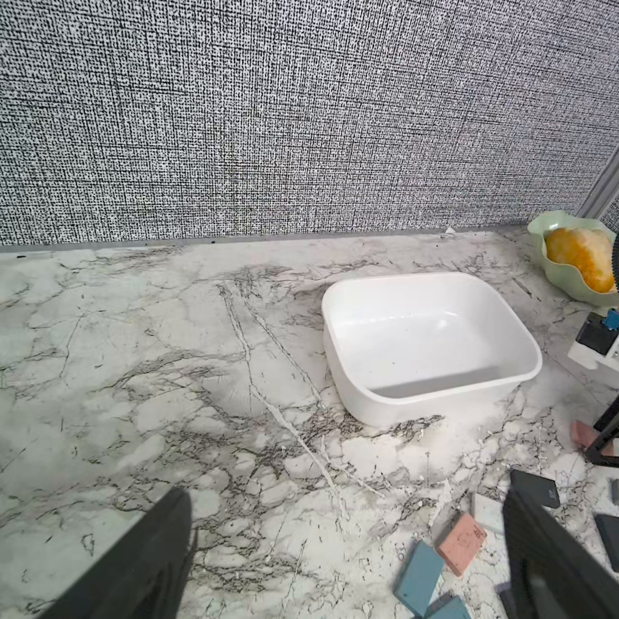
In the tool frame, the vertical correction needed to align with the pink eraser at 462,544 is 9.6 inches down.
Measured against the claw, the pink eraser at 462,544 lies right.
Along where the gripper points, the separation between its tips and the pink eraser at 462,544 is 5.4 inches.
